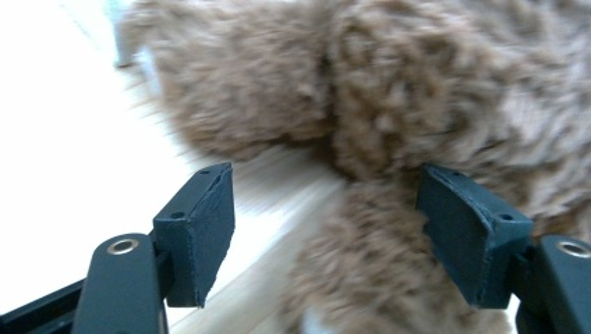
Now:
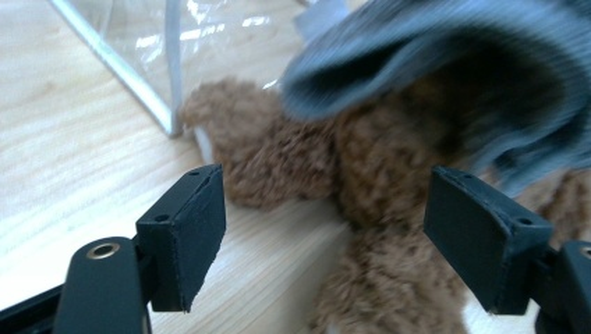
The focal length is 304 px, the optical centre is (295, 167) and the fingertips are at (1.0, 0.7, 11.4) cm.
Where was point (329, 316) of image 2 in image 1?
[308, 297]
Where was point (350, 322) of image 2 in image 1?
[338, 306]
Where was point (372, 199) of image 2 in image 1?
[377, 136]
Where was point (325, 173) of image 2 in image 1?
[314, 101]
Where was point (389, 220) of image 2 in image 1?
[400, 168]
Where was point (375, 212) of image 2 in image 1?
[380, 156]
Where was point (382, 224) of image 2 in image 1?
[389, 174]
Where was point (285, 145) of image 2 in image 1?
[253, 59]
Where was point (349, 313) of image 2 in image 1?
[336, 294]
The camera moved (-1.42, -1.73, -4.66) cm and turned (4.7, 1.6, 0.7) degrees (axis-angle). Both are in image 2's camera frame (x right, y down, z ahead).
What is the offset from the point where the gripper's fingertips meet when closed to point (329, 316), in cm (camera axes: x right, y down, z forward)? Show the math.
Same point in image 1: (308, 297)
Lens distortion: small
Corrected for the turn = (308, 297) rotated by (-4.7, -1.6, -0.7) degrees = (302, 327)
Shift in x = 302 - 329 = -27 px
Pixels from centre = 302 - 295 = 7 px
Depth = (focal length * move right - pixels from centre * move ahead) / shift = (304 * (-1.42) - 7 * (-4.66)) / (-27) = (-431.68 - (-32.62)) / (-27) = -399.06 / (-27) = 14.8 cm
Right of the camera = (x - centre x) * depth / focal length = (329 - 295) * 14.8 / 304 = 1.7 cm
Down from the camera = (y - centre y) * depth / focal length = (316 - 167) * 14.8 / 304 = 7.3 cm
From the fingertips = (right, down, depth) - fingertips = (1.7, 7.3, 14.8) - (1.0, 0.7, 11.4) = (0.7, 6.6, 3.4) cm
Between the fingers? no
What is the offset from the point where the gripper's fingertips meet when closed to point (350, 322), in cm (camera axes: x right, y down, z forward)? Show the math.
Same point in image 1: (338, 306)
Lens distortion: small
Corrected for the turn = (338, 306) rotated by (-4.7, -1.6, -0.7) degrees = (333, 336)
Shift in x = 333 - 350 = -17 px
Pixels from centre = 333 - 295 = 38 px
Depth = (focal length * move right - pixels from centre * move ahead) / shift = (304 * (-1.42) - 38 * (-4.66)) / (-17) = (-431.68 - (-177.08)) / (-17) = -254.6 / (-17) = 15.0 cm
Right of the camera = (x - centre x) * depth / focal length = (350 - 295) * 15.0 / 304 = 2.7 cm
Down from the camera = (y - centre y) * depth / focal length = (322 - 167) * 15.0 / 304 = 7.6 cm
From the fingertips = (right, down, depth) - fingertips = (2.7, 7.6, 15.0) - (1.0, 0.7, 11.4) = (1.7, 6.9, 3.6) cm
Between the fingers? no
